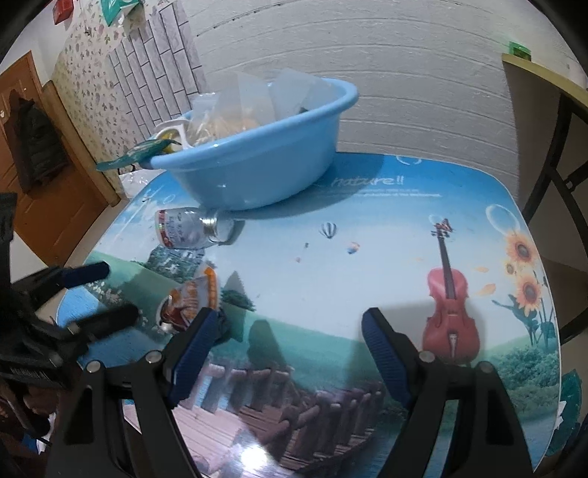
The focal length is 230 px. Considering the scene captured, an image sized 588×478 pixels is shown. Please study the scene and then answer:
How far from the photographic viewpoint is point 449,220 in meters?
0.18

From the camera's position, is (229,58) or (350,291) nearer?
(350,291)

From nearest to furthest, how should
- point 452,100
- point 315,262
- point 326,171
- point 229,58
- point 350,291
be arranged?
point 350,291, point 315,262, point 326,171, point 452,100, point 229,58

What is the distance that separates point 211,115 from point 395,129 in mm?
537

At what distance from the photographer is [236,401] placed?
0.11m

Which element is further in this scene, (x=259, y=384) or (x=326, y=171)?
(x=326, y=171)

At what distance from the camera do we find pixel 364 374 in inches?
4.43

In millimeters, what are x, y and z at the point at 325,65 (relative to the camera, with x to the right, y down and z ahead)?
(84, -461, 476)

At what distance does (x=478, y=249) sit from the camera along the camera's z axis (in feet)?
0.49

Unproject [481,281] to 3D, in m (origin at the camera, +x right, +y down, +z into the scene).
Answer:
(0.146, 0.031, 0.132)

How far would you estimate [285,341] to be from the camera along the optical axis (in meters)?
0.14

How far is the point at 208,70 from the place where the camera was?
0.58 m

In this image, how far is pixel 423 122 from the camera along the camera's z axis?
488 mm

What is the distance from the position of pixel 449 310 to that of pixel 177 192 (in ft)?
1.16

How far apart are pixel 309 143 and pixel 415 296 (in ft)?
0.48

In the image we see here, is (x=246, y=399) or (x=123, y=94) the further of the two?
(x=123, y=94)

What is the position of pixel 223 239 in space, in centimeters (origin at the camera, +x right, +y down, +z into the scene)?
(-6.3, 0.0, 20.0)

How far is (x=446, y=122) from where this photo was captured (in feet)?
1.49

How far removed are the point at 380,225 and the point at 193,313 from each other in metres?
0.16

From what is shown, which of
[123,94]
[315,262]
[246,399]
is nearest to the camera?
[246,399]

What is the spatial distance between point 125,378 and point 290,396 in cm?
9.2

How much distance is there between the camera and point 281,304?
15.6cm

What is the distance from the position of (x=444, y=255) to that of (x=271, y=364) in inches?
6.02
